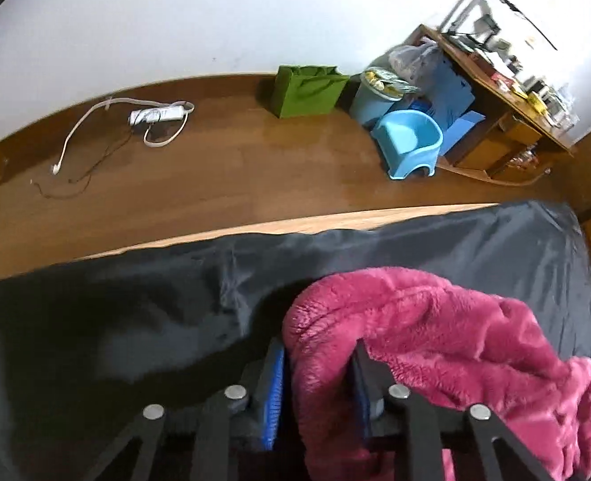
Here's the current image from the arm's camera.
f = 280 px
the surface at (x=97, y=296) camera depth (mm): 110
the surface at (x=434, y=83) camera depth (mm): 1136
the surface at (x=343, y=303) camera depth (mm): 113
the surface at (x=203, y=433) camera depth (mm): 57
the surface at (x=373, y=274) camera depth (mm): 121
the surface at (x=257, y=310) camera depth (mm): 131
